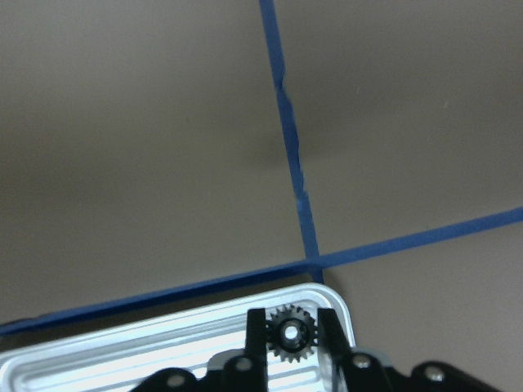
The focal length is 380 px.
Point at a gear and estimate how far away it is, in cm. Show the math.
Pixel: (291, 328)
Edges: (290, 305), (293, 358)
Size in the image = sqrt((293 - 290)^2 + (358 - 305)^2) = 53 px
Real size: about 2.2 cm
Distance = focal length * real size / size in the image = 380 * 2.2 / 53 = 15.8 cm
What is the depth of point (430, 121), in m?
0.298
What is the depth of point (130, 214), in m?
0.290
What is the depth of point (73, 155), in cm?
28.7
